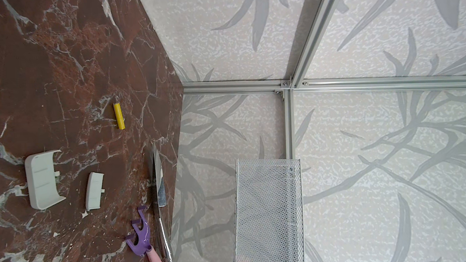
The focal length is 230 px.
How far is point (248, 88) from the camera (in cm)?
79.4
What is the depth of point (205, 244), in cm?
72.4
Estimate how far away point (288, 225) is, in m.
0.662
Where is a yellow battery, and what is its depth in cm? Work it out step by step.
Position in the image: (117, 106)
Endpoints: (116, 103), (122, 129)
Size in the image = √((122 − 116)² + (129 − 103)²) = 27 px
Physical size ≈ 4.3 cm
Depth = focal length × physical size / size in the image = 230 × 4.3 / 27 = 36.6 cm
